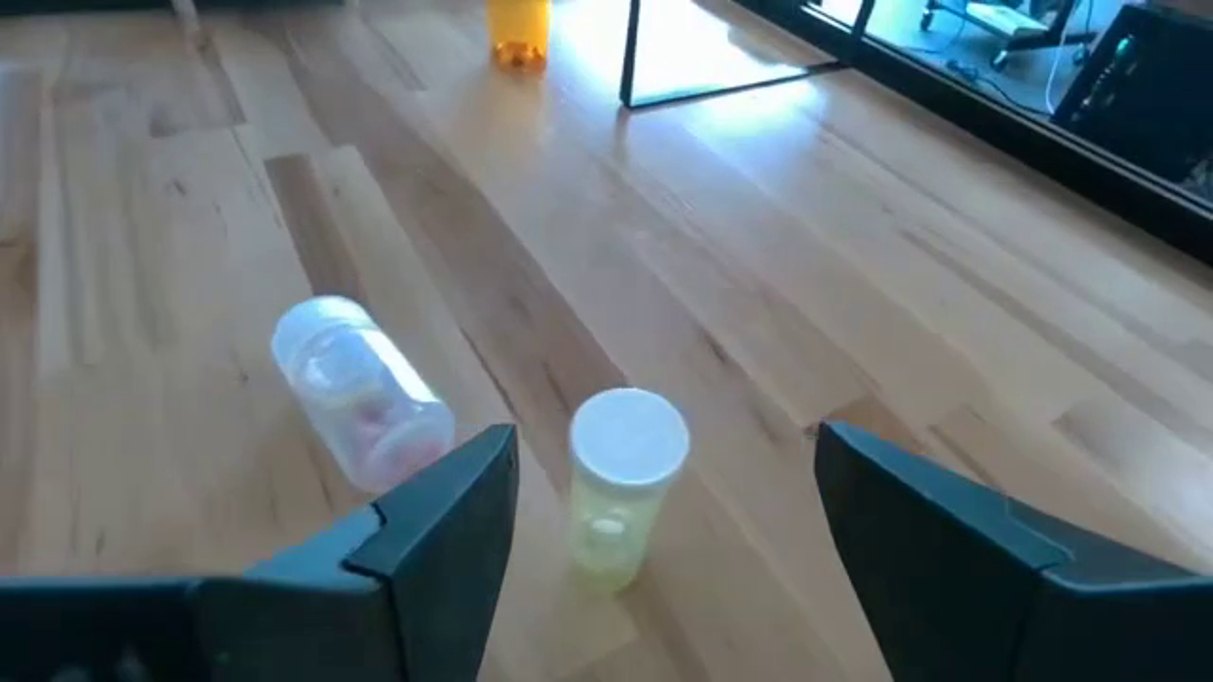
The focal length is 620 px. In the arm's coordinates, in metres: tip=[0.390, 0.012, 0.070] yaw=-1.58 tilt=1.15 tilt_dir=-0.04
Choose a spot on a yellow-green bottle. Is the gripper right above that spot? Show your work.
Yellow-green bottle: at (622, 482)
Spot straight below the gripper: (636, 624)
Error right in the picture ≈ -0.008 m
Error up in the picture ≈ 0.006 m
Picture right, in the arm's axes = (cos(yaw), sin(yaw)) = (cos(-1.58), sin(-1.58)) = (-0.009, -1.000)
Picture up, in the arm's axes = (-sin(yaw), cos(yaw)) = (1.000, -0.009)
Move = error right · picture right + error up · picture up = -0.008 · (-0.009, -1.000) + 0.006 · (1.000, -0.009) = (0.006, 0.008) m
Goal = tip + move = (0.390, 0.012) + (0.006, 0.008) = (0.396, 0.020) m
Length of the move = √(0.006² + 0.008²) = 0.010 m
Lined up (within 0.02 m)? 0.010 < 0.02, so yes
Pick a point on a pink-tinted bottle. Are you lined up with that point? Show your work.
Pink-tinted bottle: at (361, 394)
Spot straight below the gripper: (636, 624)
Error right in the picture ≈ -0.082 m
Error up in the picture ≈ 0.050 m
Picture right, in the arm's axes = (cos(yaw), sin(yaw)) = (cos(-1.58), sin(-1.58)) = (-0.009, -1.000)
Picture up, in the arm's axes = (-sin(yaw), cos(yaw)) = (1.000, -0.009)
Move = error right · picture right + error up · picture up = -0.082 · (-0.009, -1.000) + 0.050 · (1.000, -0.009) = (0.051, 0.082) m
Goal = tip + move = (0.390, 0.012) + (0.051, 0.082) = (0.441, 0.094) m
Length of the move = √(0.051² + 0.082²) = 0.097 m
Lined up (within 0.02 m)? 0.097 ≥ 0.02, so no
